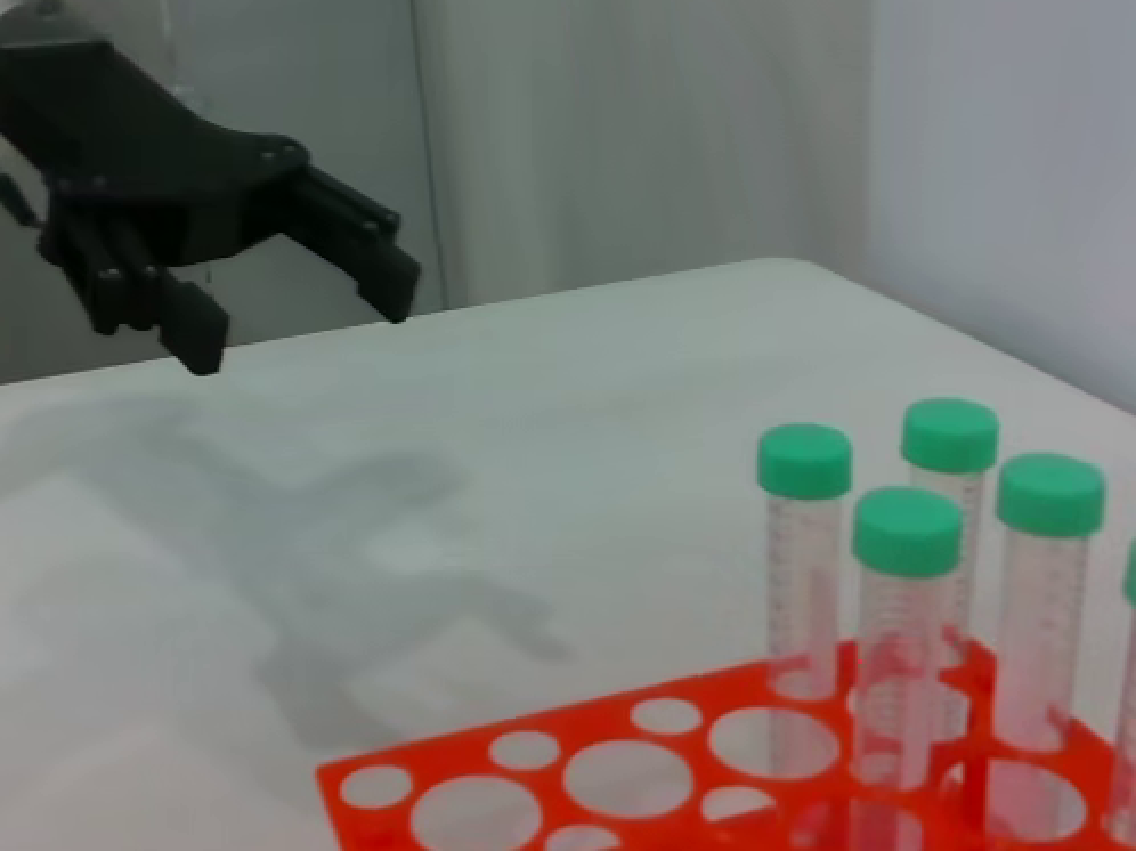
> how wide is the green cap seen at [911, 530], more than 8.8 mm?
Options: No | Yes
Yes
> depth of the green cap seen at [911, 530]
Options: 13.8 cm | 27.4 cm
27.4 cm
